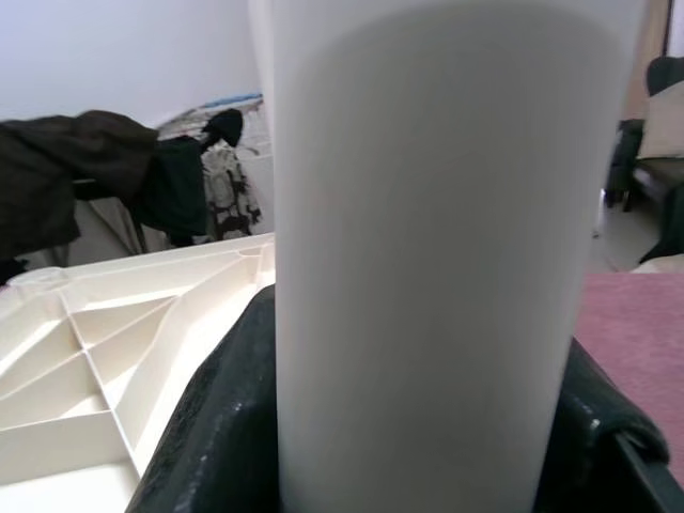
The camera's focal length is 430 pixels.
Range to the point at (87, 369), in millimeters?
321 mm

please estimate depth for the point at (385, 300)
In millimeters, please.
64 mm

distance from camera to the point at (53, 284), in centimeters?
51 cm

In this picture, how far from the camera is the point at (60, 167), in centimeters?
89 cm

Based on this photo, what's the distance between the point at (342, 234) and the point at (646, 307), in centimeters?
36 cm

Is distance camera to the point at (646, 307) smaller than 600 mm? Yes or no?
yes

